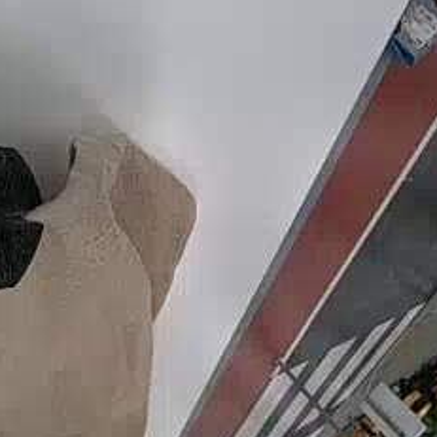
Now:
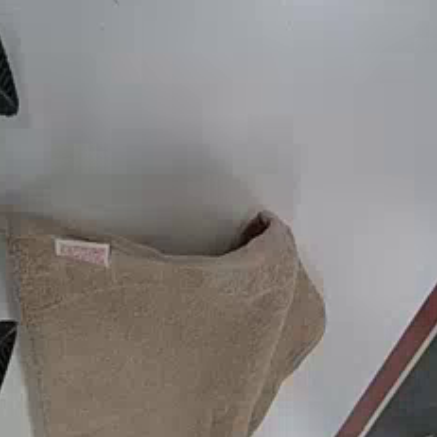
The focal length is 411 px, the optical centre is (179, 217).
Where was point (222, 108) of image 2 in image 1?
out of view
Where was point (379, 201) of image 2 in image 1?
[237, 95]
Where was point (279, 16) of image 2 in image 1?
out of view
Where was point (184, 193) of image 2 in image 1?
[10, 81]
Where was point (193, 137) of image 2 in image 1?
[6, 17]
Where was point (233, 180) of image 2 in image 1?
[65, 68]
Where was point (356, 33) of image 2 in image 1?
out of view
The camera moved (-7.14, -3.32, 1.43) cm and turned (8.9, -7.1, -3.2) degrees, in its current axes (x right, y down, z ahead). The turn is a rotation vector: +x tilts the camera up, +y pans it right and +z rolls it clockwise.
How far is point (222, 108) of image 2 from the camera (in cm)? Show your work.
Same point in image 1: out of view, so can't triangulate
Estimated depth ≈ 24.2 cm
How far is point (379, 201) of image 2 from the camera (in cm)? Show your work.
Same point in image 1: (237, 95)
Lens distortion: small
Corrected for the turn = (237, 95) rotated by (-8.9, 7.1, 3.2) degrees = (292, 164)
Shift in x = 292 − 379 = -87 px
Pixels from centre = 292 − 179 = 113 px
Depth = (focal length × move right − pixels from centre × move ahead) / shift = (411 × (-7.14) − 113 × 1.43) / (-87) = (-2934.54 − 161.59) / (-87) = -3096.13 / (-87) = 35.6 cm
